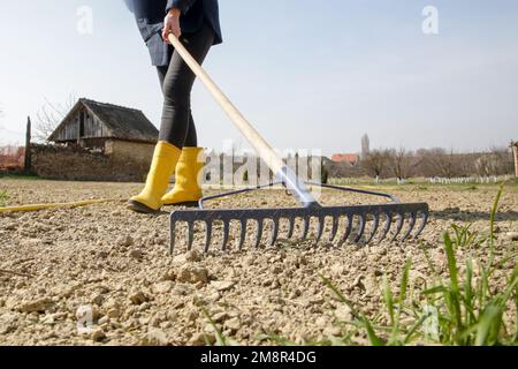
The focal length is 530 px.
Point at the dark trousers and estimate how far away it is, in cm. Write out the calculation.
Position in the image: (182, 90)
Edges: (172, 143), (205, 24)
Size in pixels = sqrt((205 - 172)^2 + (143 - 24)^2) = 123 px
Real size: about 49.7 cm
Depth = focal length * real size / size in pixels = 530 * 49.7 / 123 = 214.2 cm
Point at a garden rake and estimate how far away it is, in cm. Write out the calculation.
Position in the image: (307, 210)
Edges: (169, 39), (418, 235)
Size in pixels = sqrt((418 - 169)^2 + (235 - 39)^2) = 317 px
Real size: about 90.3 cm
Depth = focal length * real size / size in pixels = 530 * 90.3 / 317 = 151.0 cm
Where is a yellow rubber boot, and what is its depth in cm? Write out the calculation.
Position in the image: (157, 179)
Edges: (142, 211), (172, 145)
Size in pixels = sqrt((172 - 142)^2 + (211 - 145)^2) = 72 px
Real size: about 28.4 cm
Depth = focal length * real size / size in pixels = 530 * 28.4 / 72 = 209.1 cm
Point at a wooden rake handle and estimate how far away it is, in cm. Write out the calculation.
Position in the image: (249, 130)
Edges: (170, 34), (311, 204)
Size in pixels = sqrt((311 - 170)^2 + (204 - 34)^2) = 221 px
Real size: about 68.5 cm
Depth = focal length * real size / size in pixels = 530 * 68.5 / 221 = 164.3 cm
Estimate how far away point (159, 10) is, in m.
2.30
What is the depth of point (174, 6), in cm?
209.3
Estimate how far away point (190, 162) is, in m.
2.42
